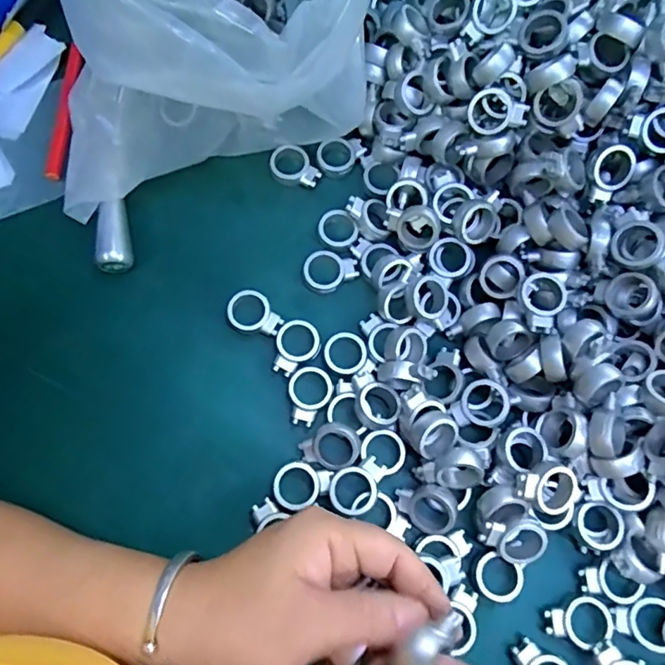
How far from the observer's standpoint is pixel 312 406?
1.025 feet

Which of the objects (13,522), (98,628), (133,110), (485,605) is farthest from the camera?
(133,110)

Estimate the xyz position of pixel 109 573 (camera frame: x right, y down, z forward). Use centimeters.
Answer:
(-9.9, 10.7, 24.1)

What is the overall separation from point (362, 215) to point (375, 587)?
0.21 metres

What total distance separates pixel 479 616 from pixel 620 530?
89 millimetres

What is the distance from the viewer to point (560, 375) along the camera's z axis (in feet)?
0.97

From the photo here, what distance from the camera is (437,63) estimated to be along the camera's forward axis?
321 mm

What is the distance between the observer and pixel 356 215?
1.103 ft

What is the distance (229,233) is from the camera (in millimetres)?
347

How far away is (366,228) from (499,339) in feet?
0.35

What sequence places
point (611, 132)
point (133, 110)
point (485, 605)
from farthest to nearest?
point (133, 110)
point (611, 132)
point (485, 605)

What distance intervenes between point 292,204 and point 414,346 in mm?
124

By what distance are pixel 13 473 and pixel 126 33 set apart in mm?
243

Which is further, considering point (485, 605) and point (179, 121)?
point (179, 121)

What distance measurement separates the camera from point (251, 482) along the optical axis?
0.990ft

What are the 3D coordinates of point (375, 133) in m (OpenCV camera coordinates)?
(0.028, -0.130, 0.354)

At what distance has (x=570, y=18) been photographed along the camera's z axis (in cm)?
31.7

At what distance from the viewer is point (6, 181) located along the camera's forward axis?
351mm

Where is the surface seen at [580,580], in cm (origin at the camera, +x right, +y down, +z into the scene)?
(13.7, 13.7, 29.7)

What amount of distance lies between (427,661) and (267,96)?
0.25m

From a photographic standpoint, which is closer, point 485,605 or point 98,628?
point 98,628

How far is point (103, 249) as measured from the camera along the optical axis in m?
0.32
